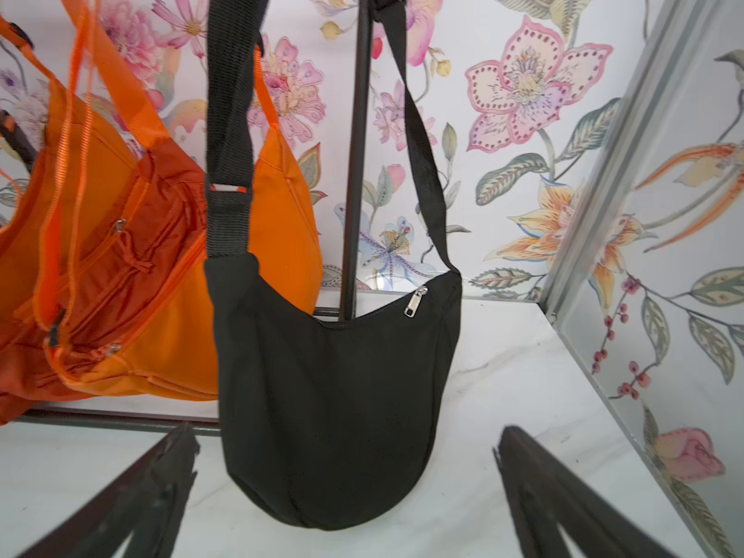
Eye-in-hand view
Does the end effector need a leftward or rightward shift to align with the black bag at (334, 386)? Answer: Left.
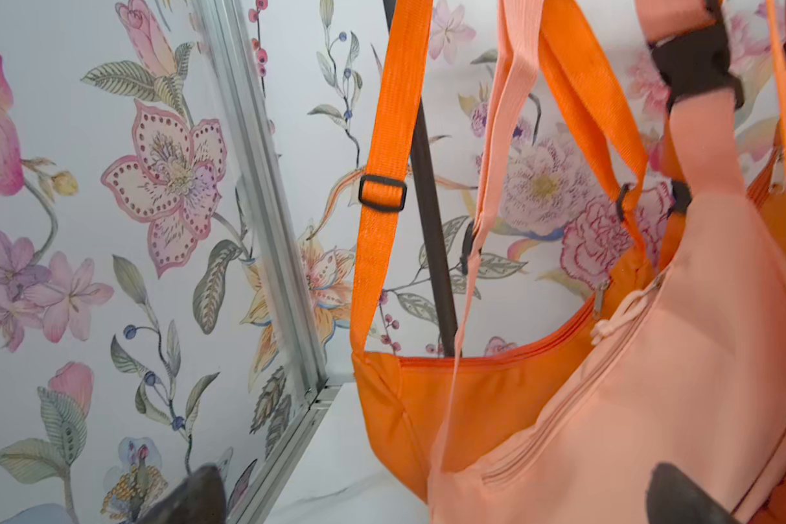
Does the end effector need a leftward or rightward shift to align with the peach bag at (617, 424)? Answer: Right.
